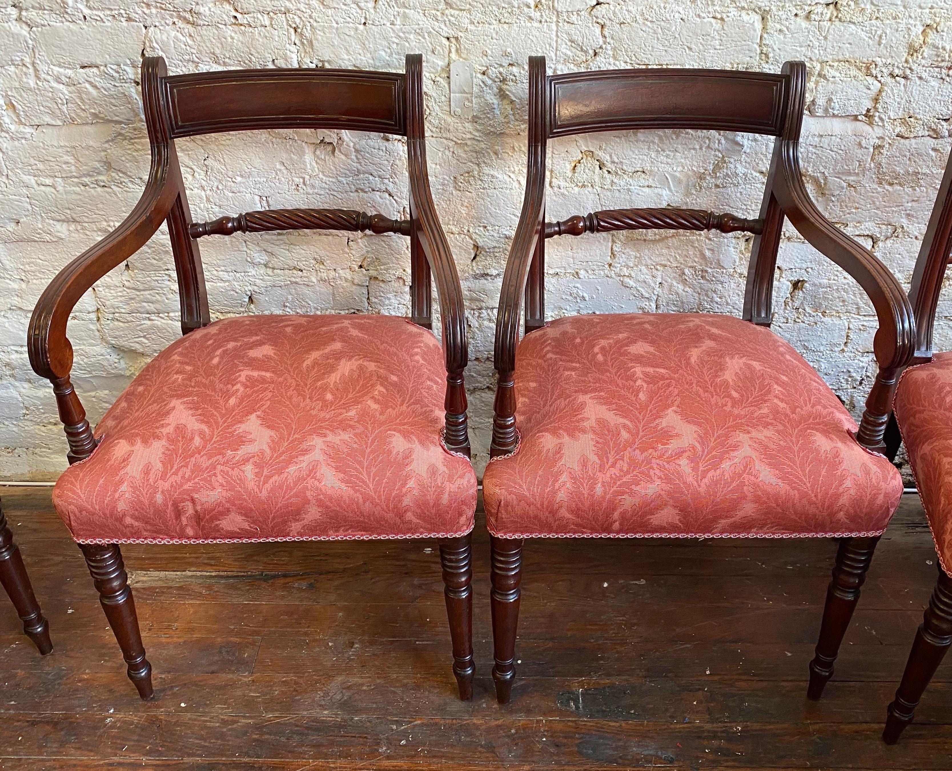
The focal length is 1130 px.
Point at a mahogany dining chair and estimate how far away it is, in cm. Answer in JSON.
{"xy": [683, 371], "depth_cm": 164.1}
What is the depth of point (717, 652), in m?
1.843
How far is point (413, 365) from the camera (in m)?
1.689
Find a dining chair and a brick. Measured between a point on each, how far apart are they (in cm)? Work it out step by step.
Dining chair: at (271, 374), depth ≈ 164.6 cm
Brick: at (90, 44), depth ≈ 182.4 cm
Offset in the image plane ≈ 62.5 cm
Depth offset = 182.4 − 164.6 = 17.8 cm
Total distance = √(offset in the image plane² + depth offset²) = √(62.5² + 17.8²) = 65.0 cm
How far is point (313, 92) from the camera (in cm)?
177.0
